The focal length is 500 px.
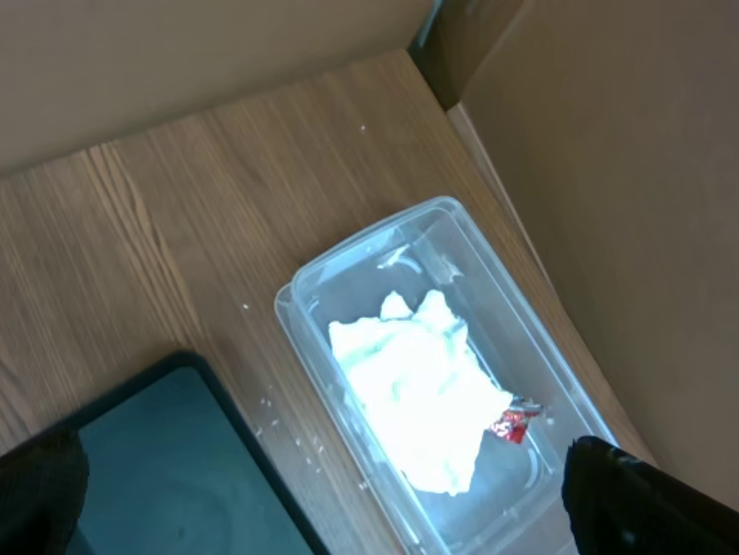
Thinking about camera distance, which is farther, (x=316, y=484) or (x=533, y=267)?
(x=533, y=267)

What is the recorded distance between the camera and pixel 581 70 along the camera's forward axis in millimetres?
508

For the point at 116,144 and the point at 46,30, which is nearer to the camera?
the point at 46,30

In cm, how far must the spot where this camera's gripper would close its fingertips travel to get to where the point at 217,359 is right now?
40.0

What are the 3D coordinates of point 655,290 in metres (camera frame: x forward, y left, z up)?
(0.517, -0.282, -0.013)

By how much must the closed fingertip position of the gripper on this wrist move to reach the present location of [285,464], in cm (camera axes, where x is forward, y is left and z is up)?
(36.6, 7.0, -14.1)

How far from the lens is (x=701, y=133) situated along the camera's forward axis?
16.91 inches

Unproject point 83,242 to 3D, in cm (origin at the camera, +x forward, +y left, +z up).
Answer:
(45.8, 27.5, 3.3)

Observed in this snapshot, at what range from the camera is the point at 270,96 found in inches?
22.57

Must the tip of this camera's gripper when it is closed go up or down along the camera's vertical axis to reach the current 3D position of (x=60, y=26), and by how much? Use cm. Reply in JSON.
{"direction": "up", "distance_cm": 22.0}

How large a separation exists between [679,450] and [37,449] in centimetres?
64.0

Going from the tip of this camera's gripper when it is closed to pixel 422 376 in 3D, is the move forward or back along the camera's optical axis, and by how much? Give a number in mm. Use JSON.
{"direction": "forward", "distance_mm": 391}

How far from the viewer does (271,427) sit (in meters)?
0.467

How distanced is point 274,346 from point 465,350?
0.188 meters

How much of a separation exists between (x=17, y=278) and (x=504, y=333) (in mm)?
463

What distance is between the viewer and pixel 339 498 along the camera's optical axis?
468 millimetres

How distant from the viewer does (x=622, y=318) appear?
1.865 feet

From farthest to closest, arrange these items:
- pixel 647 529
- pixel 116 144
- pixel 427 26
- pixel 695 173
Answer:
1. pixel 427 26
2. pixel 116 144
3. pixel 695 173
4. pixel 647 529

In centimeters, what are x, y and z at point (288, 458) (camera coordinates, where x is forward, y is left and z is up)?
(46.4, 7.7, -17.0)

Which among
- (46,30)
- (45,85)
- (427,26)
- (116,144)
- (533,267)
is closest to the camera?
(46,30)

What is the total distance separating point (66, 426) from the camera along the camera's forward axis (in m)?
0.408

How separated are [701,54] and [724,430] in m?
0.342

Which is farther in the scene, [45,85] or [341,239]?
[341,239]

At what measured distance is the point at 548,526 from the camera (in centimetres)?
52.5

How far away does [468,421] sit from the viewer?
48.0cm

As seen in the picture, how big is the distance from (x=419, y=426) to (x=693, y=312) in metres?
0.276

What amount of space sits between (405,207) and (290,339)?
0.209 metres
